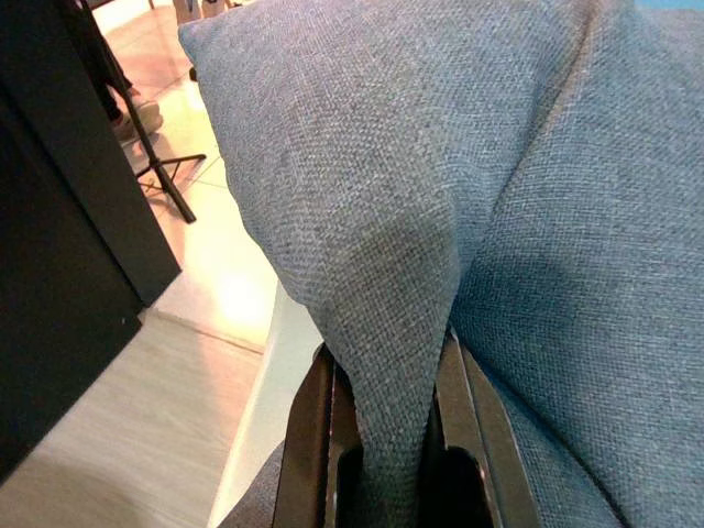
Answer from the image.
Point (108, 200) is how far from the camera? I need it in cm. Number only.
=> 85.6
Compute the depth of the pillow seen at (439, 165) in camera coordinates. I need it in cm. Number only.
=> 8.1
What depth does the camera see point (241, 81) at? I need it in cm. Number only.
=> 12.1
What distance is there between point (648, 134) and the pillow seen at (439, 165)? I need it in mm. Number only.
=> 60
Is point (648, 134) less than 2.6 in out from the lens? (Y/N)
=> N
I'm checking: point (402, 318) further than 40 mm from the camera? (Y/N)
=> Y
